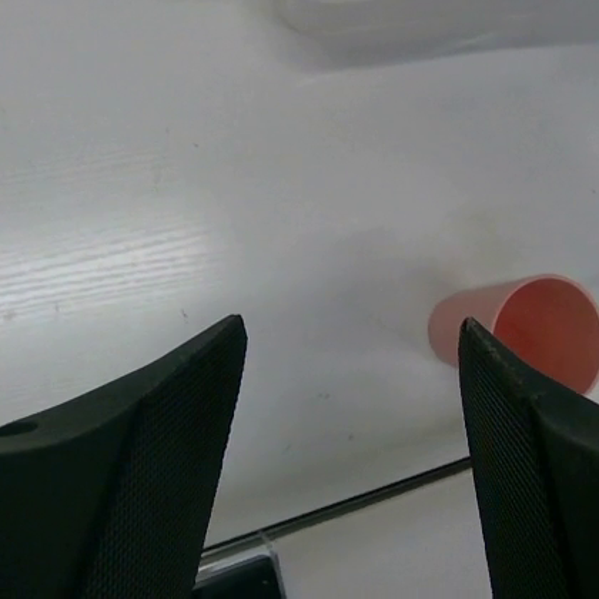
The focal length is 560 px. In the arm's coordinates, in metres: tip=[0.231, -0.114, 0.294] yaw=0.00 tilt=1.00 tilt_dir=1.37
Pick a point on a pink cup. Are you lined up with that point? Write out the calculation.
Pink cup: at (544, 317)
Where the gripper would land if lowered straight down: (249, 315)
Gap right in the picture ≈ 0.201 m
Gap up in the picture ≈ 0.001 m
Picture right, in the arm's axes = (cos(yaw), sin(yaw)) = (cos(0.00), sin(0.00)) = (1.000, 0.000)
Picture up, in the arm's axes = (-sin(yaw), cos(yaw)) = (0.000, 1.000)
Move = gap right × picture right + gap up × picture up = 0.201 × (1.000, 0.000) + 0.001 × (0.000, 1.000) = (0.201, 0.001) m
Goal = tip + move = (0.231, -0.114) + (0.201, 0.001) = (0.432, -0.113) m
Distance to move = √(0.201² + 0.001²) = 0.201 m
Lined up (within 0.02 m)? 0.201 ≥ 0.02, so no
